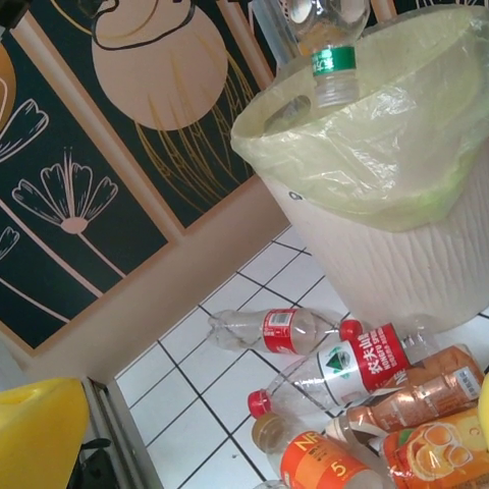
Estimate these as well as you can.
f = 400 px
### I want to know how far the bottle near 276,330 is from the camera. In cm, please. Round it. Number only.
53

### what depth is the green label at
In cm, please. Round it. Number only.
35

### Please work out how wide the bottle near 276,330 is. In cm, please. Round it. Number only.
6

